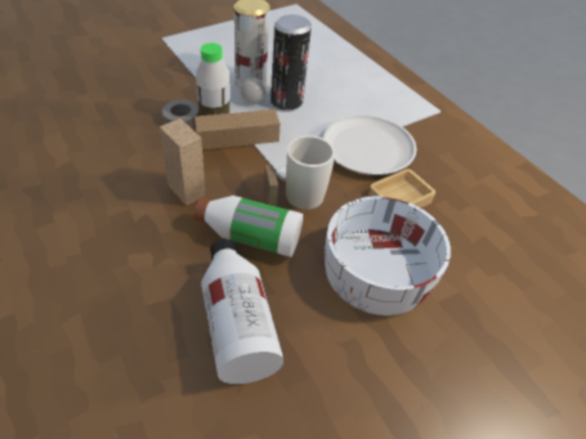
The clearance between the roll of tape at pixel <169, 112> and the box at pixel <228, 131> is 0.8 inches.
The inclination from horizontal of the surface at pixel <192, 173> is 90°.
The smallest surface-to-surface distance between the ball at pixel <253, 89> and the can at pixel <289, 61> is 0.3 inches.
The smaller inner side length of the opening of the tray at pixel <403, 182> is 1.8 inches.
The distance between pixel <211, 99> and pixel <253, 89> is 3.5 inches.
